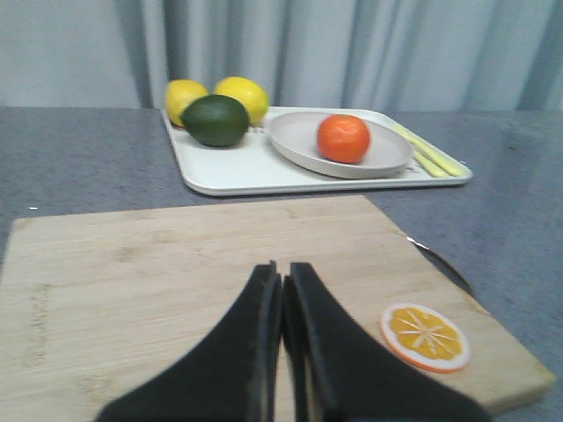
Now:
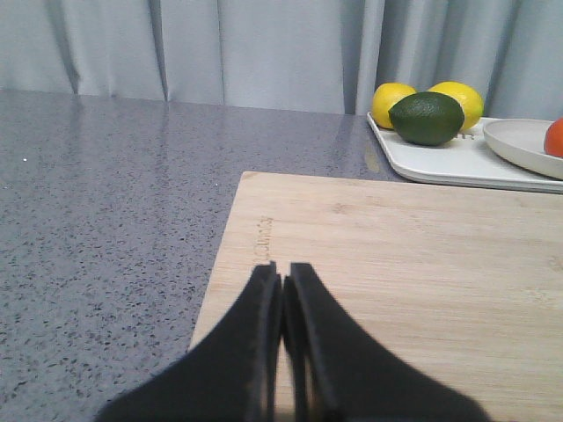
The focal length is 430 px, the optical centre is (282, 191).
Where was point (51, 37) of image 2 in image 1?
out of view
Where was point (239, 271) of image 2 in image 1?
[9, 369]
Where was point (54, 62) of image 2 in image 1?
out of view
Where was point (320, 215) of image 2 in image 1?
[104, 269]
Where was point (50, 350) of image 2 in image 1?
out of view
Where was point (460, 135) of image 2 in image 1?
[252, 129]
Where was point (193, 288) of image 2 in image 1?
out of view
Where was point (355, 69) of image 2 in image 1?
[145, 60]
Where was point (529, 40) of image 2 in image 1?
[304, 31]
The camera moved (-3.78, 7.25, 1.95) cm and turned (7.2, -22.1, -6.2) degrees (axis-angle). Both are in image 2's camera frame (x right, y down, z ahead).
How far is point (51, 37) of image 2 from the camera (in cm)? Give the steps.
Same point in image 1: out of view, so can't triangulate
Estimated depth ≈ 62.8 cm
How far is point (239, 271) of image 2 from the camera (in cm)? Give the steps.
Same point in image 1: (9, 369)
Lens distortion: small
Without the rotation = (9, 369) rotated by (-7.2, 22.1, 6.2) degrees = (178, 383)
Parallax in y = 383 − 271 = 112 px
Pixels from centre = 383 − 191 = 192 px
Depth = (focal length × move down − pixels from centre × move ahead) / parallax = (430 × 7.25 − 192 × 1.95) / 112 = (3117.5 − 374.4) / 112 = 2743.1 / 112 = 24.5 cm
